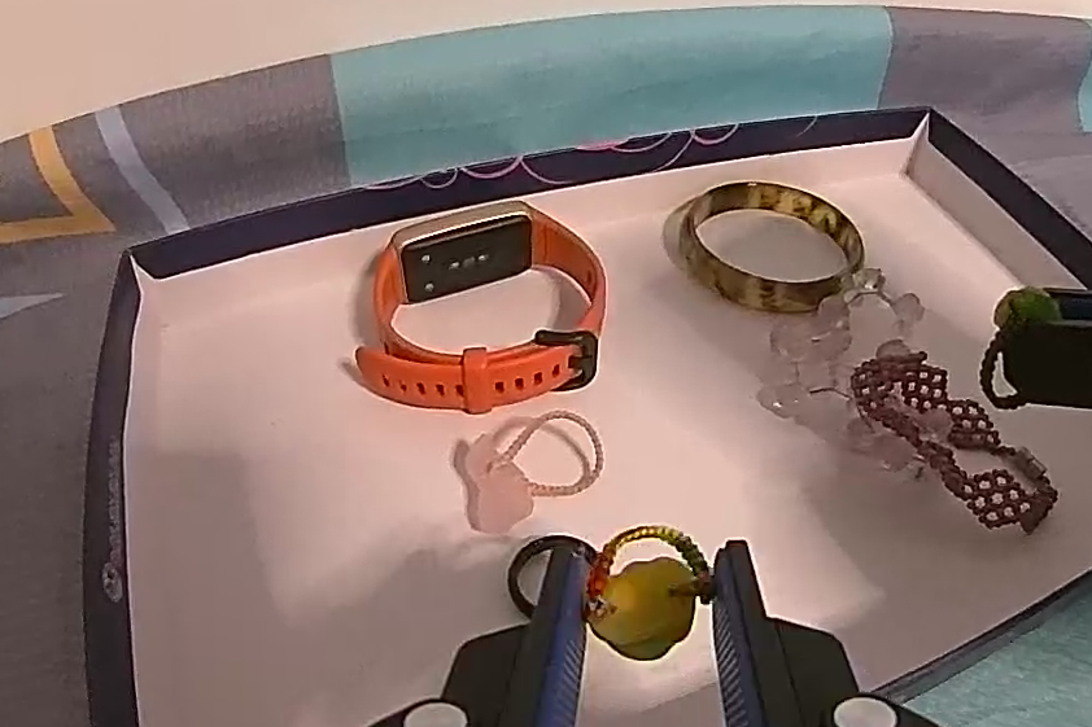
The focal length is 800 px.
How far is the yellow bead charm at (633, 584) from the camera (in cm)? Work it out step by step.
True size ≈ 1.8 cm
Edge pixels: (592, 564), (694, 615)
Apparent size = √((694 − 592)² + (615 − 564)²) = 114 px
Depth = focal length × true size ÷ apparent size = 800 × 1.8 ÷ 114 = 12.6 cm
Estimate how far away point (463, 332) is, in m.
0.23
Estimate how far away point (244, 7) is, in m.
0.25
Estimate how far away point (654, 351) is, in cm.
22.9
